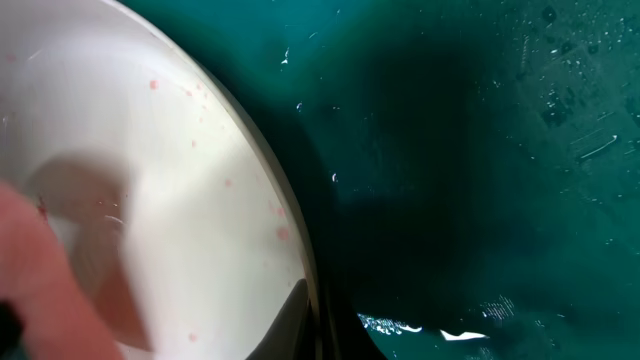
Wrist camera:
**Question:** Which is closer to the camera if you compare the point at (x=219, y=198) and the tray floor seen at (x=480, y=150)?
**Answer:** tray floor seen at (x=480, y=150)

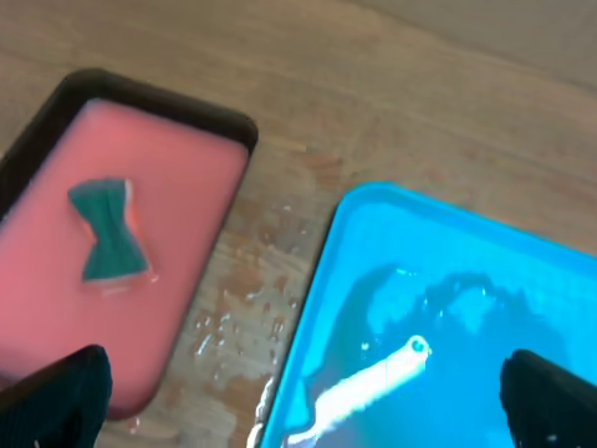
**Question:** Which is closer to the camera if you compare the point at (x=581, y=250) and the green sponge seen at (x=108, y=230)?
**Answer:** green sponge seen at (x=108, y=230)

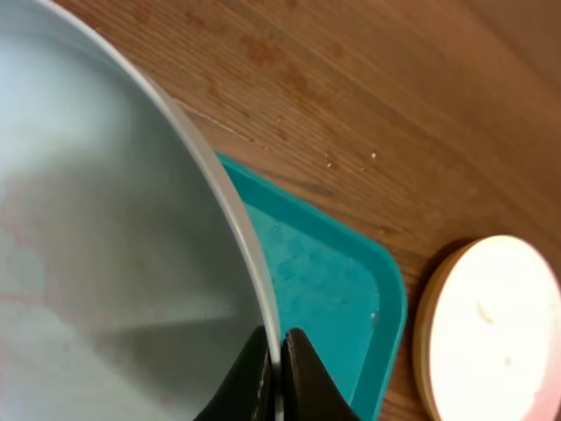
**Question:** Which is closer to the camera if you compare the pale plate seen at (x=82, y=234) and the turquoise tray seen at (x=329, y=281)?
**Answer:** pale plate

